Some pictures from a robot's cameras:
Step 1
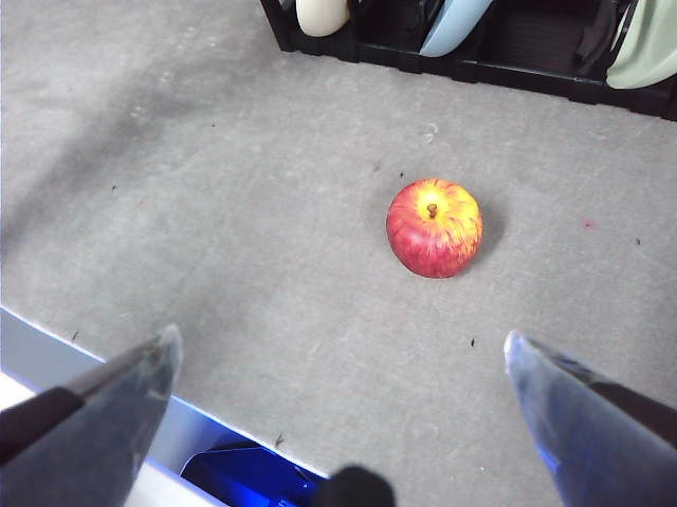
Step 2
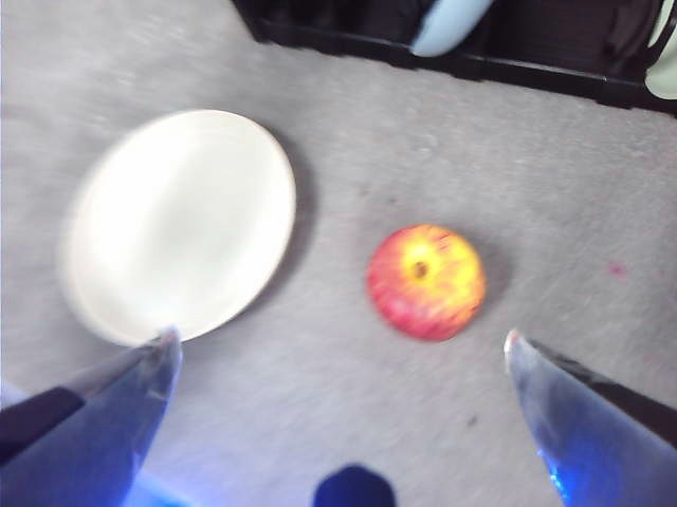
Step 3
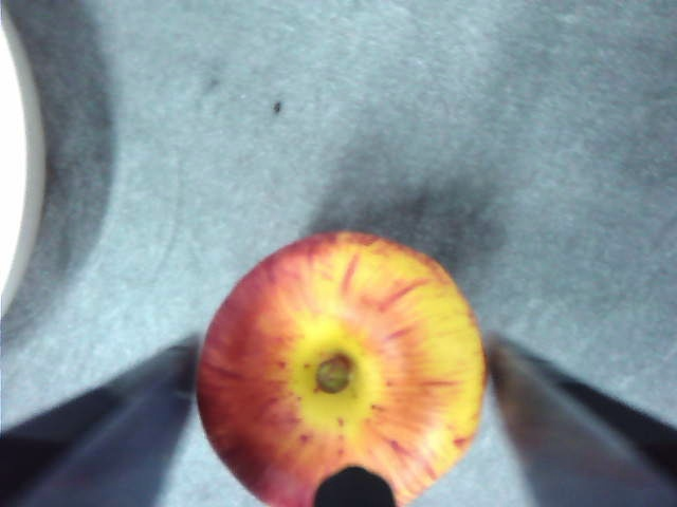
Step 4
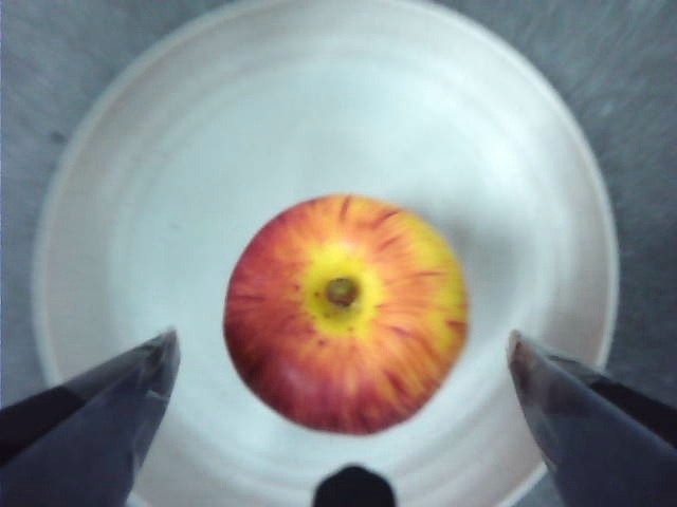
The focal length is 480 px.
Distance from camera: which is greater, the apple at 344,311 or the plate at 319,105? the plate
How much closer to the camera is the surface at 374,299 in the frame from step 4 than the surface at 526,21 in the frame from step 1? 355 mm
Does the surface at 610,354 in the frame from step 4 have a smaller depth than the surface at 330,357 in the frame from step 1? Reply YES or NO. YES
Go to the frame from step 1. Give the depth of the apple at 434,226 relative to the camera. 339 mm
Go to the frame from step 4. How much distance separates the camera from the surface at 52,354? 196 mm
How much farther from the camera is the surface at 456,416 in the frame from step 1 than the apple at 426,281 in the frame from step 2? 67 mm
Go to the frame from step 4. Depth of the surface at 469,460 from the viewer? 174 mm
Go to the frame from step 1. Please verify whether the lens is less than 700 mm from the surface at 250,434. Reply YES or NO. YES
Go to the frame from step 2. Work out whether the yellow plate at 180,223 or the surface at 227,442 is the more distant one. the yellow plate at 180,223
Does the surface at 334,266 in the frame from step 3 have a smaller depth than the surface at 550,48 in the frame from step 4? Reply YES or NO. YES
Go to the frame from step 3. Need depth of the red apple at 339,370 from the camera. 105 mm
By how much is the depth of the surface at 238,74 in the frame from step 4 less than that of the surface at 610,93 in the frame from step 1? 203 mm
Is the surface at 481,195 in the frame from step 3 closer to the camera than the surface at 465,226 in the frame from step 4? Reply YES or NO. YES
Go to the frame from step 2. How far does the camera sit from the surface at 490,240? 337 mm
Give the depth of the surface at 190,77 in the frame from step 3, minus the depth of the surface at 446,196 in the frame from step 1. -178 mm
